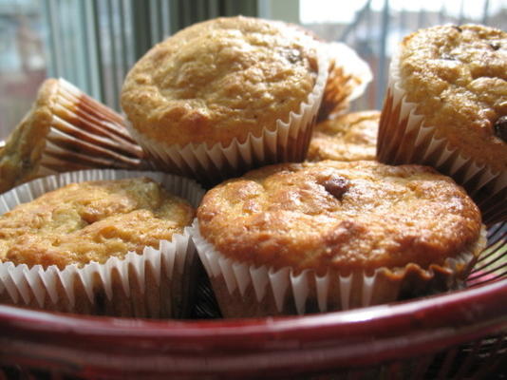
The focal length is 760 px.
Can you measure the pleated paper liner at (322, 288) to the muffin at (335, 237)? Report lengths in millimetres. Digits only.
13
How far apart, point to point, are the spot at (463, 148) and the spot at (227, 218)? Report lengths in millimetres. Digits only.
71
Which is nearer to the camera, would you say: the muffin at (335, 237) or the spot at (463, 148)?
muffin at (335, 237)
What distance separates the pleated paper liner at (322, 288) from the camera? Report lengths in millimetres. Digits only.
175
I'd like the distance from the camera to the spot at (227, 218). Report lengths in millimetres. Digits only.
197
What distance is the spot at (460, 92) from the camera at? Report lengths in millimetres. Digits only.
218
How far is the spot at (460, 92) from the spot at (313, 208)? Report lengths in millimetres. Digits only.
59
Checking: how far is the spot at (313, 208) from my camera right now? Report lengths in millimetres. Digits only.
196
